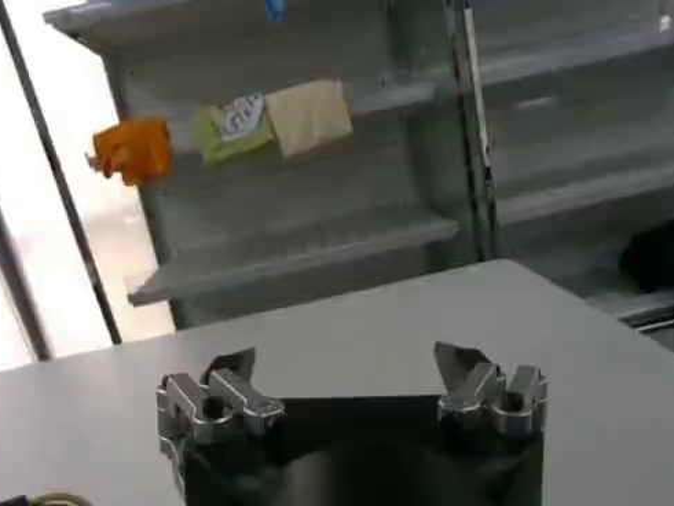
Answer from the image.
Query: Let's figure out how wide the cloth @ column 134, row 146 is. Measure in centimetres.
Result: 18.7
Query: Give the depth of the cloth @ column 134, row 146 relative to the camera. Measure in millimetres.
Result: 1114
